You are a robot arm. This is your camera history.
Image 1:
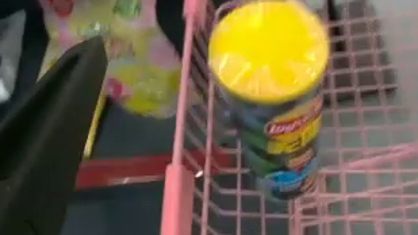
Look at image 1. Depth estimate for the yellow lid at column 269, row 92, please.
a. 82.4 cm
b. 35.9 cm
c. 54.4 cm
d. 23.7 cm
d
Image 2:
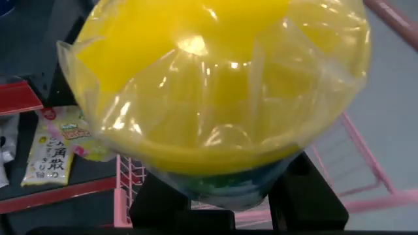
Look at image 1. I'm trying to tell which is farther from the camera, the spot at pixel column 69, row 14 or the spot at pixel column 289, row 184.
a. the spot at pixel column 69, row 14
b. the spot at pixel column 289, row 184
a
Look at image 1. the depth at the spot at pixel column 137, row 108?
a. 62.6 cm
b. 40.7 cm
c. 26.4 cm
a
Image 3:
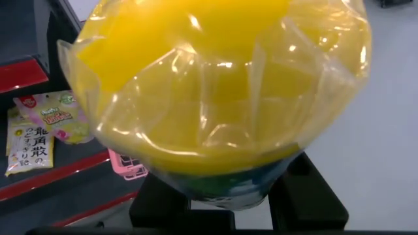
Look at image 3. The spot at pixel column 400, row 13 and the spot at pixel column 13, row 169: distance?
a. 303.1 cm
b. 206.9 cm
a
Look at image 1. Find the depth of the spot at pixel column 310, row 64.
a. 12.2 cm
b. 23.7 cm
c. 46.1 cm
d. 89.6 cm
b
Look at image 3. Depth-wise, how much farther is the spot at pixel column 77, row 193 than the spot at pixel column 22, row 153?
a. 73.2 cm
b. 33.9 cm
b
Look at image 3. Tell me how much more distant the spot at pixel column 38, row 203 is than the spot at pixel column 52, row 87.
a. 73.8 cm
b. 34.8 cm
b
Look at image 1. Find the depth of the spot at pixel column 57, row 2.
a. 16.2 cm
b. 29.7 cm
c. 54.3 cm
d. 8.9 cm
c
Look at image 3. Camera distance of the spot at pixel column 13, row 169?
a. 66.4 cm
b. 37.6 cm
a
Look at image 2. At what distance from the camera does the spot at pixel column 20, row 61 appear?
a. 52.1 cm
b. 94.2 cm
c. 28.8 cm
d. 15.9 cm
c
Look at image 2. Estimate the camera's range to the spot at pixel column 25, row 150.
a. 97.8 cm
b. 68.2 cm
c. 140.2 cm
b
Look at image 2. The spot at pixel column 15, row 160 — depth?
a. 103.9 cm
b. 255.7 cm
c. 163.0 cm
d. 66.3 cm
d
